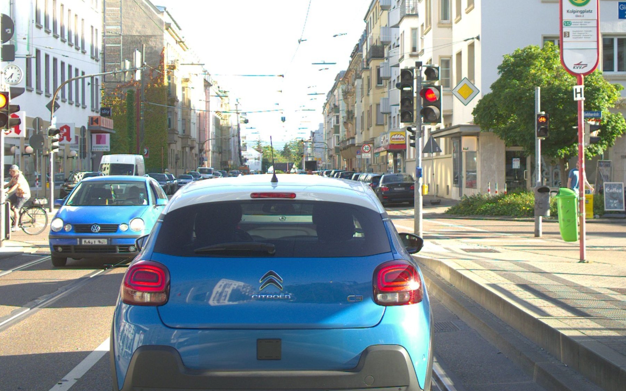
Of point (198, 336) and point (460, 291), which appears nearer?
point (198, 336)

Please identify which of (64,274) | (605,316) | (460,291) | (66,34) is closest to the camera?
(605,316)

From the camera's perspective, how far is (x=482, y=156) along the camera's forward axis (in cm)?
5308

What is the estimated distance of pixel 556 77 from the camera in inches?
1521

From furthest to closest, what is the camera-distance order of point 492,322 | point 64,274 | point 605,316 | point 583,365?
point 64,274 → point 492,322 → point 605,316 → point 583,365

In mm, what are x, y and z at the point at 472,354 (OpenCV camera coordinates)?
(1332, 1323, 9981)

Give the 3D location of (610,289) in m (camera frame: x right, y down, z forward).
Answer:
(3.11, 0.98, 12.49)

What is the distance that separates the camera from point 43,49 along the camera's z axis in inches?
2038

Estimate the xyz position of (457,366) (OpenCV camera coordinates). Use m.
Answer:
(1.15, 1.35, 9.47)

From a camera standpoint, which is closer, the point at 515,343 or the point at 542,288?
the point at 515,343

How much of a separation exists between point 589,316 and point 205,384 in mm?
4979

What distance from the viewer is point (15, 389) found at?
8.34 m

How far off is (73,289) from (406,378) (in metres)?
10.3

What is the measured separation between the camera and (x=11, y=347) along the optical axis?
10.4m

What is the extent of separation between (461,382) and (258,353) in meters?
3.13

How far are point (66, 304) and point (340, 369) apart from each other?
8545 millimetres

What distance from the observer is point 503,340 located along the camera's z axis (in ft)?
33.5

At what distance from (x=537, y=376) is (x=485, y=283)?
401 cm

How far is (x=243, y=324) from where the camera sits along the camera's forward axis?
5857 millimetres

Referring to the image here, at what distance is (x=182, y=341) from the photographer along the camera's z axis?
5873 mm

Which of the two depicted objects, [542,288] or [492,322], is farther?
[542,288]

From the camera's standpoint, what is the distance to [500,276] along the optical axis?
13.7 meters

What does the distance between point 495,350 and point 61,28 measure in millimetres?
53222
